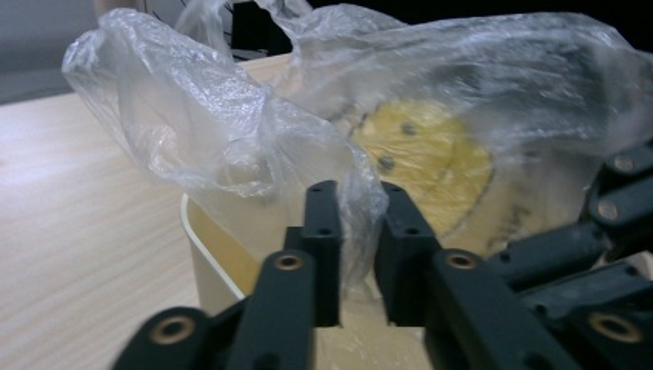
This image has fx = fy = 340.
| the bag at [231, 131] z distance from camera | 16 cm |
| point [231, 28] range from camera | 169 cm |
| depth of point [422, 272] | 8 cm |
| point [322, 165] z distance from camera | 14 cm |
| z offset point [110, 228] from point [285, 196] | 12 cm |
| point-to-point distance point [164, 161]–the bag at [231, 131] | 4 cm |
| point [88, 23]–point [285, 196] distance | 223 cm |
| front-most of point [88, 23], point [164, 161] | point [164, 161] |
